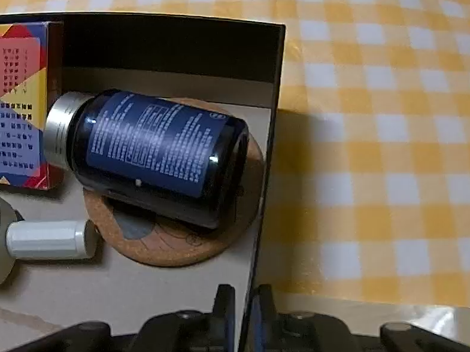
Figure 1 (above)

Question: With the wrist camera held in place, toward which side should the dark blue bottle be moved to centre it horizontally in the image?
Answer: right

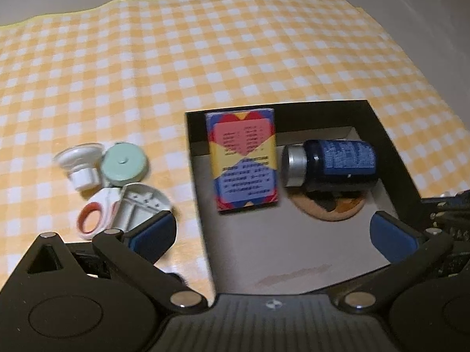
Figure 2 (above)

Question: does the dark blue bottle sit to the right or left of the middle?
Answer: right

